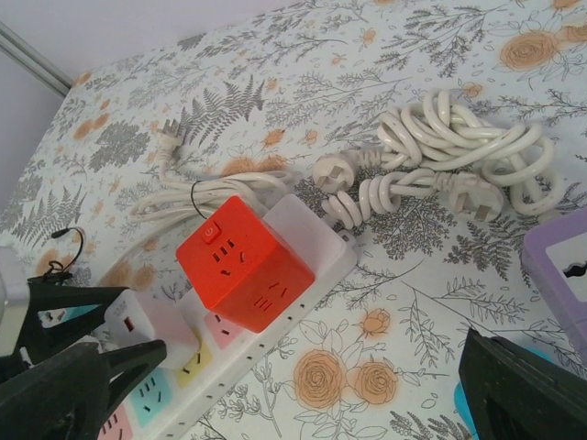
If you swept your gaze across the photo from one side edge to the other, which edge, left or right, should you start from to reach the white power strip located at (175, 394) as early as possible?
A: left
B: right

A

If a loop walks image rows from top to bottom, which of the white power strip or the red adapter plug does it hit first?
A: the white power strip
B: the red adapter plug

B

Which has less clearance from the photo's bottom edge, the red adapter plug or the white power strip?
A: the white power strip
B: the red adapter plug

A

If the photo were rotated a quarter turn counterclockwise, would the white power strip end up nearer the top or bottom?
A: top
B: bottom

B

